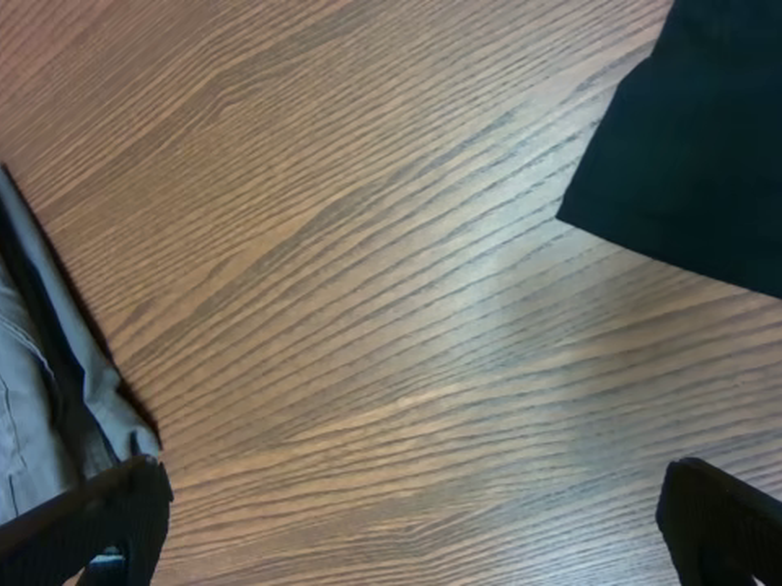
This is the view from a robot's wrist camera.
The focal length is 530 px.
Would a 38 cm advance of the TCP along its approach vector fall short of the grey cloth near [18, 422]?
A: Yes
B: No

B

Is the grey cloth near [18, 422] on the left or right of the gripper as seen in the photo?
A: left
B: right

A

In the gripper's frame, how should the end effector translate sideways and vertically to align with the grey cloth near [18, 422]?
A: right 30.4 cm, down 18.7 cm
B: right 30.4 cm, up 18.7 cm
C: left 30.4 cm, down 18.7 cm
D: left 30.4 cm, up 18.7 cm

C

